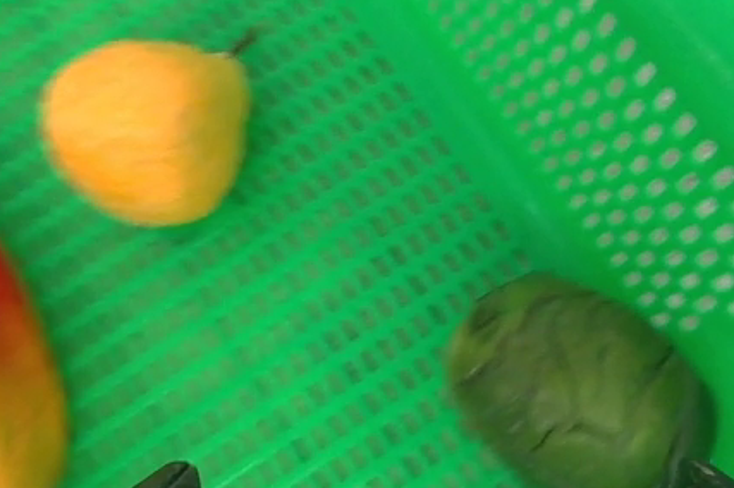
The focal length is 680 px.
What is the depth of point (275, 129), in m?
0.230
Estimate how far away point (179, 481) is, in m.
0.087
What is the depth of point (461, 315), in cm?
21.8
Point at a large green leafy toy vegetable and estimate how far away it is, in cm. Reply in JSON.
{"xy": [583, 397], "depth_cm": 16.0}
